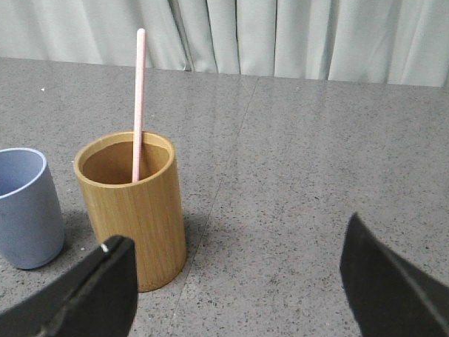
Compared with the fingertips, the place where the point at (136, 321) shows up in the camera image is lower.
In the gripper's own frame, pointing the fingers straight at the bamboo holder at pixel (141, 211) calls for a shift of 7.4cm to the left and 7.1cm down.
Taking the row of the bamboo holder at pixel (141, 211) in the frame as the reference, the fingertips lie below it.
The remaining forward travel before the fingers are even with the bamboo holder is 16.0cm.
